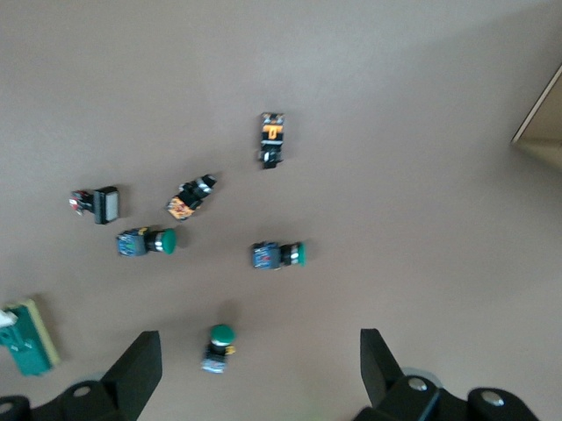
* **sensor-to-pixel (59, 370) distance (inches):** 22.9
* **Euclidean distance pixel (333, 45) to pixel (312, 28) (inches):** 1.4
* **distance between the load switch at (25, 338) and pixel (55, 101) (inches):** 14.3
* **closer one (pixel (79, 396), pixel (78, 198)):** pixel (79, 396)
